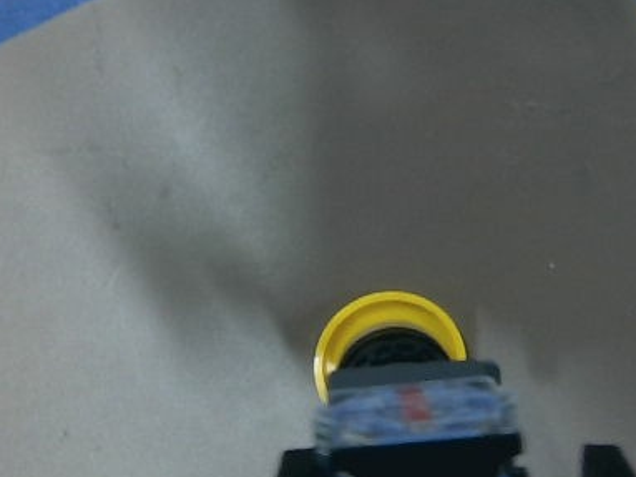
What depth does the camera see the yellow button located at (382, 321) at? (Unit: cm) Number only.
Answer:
19.6
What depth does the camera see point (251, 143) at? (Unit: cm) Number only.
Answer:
19.5
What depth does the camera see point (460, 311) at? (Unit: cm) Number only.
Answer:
20.1
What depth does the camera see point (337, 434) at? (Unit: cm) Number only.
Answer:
14.0
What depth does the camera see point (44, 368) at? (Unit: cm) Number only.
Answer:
20.8
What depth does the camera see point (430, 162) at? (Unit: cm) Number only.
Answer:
19.4
